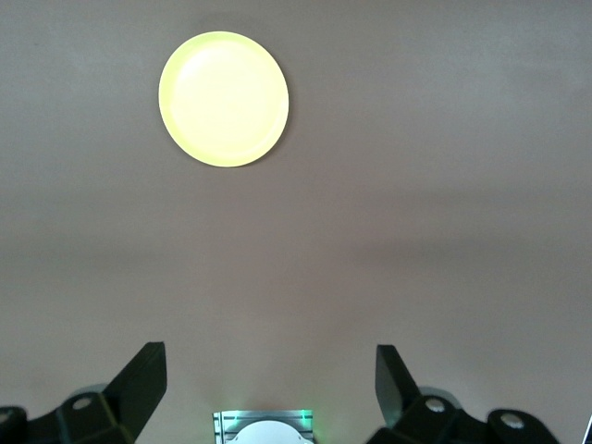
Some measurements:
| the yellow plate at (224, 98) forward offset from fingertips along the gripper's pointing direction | 0.385 m |
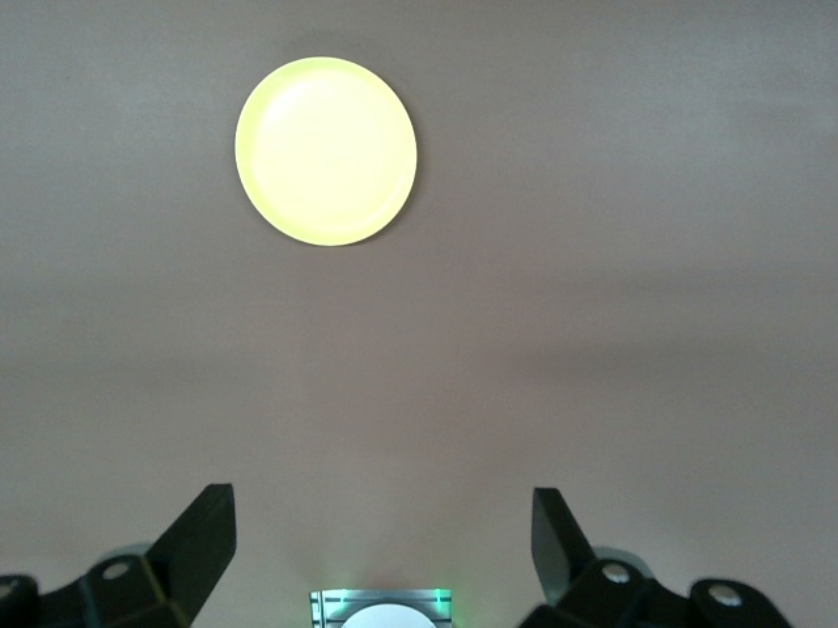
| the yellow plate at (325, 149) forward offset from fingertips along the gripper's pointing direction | 0.389 m |
